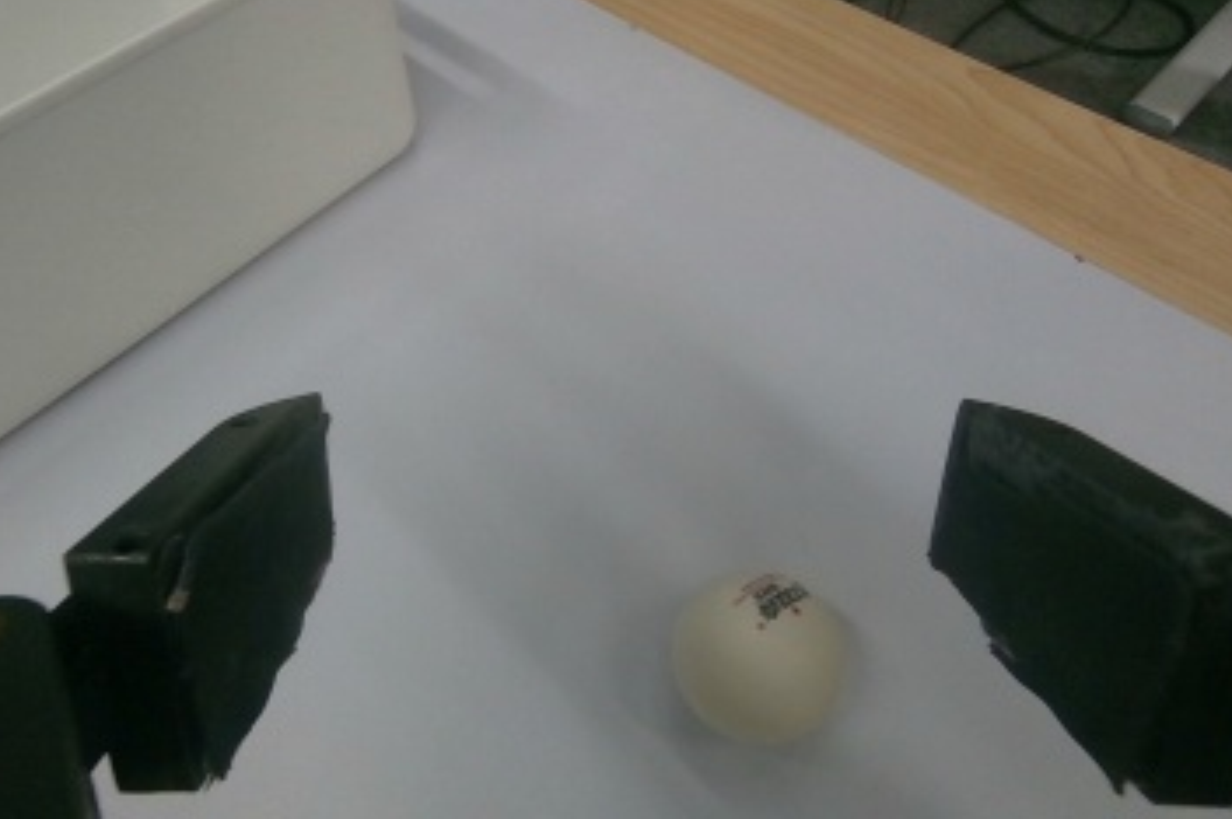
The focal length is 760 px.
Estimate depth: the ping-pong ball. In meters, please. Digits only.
0.168

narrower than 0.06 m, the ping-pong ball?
yes

